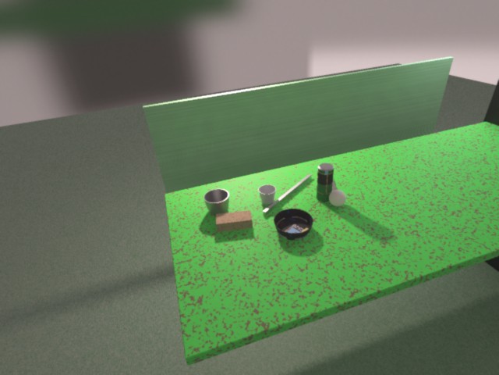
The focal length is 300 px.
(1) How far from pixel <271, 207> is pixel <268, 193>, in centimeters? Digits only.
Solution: 8.6
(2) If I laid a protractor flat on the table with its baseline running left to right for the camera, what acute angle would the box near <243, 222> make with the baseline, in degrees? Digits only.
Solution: 6
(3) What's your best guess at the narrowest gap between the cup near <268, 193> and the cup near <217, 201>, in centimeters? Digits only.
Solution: 10.7
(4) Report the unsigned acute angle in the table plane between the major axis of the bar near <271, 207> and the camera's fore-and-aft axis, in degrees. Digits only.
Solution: 44
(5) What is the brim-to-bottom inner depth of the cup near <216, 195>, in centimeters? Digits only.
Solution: 5.8
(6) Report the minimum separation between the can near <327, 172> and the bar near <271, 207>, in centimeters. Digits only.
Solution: 8.3
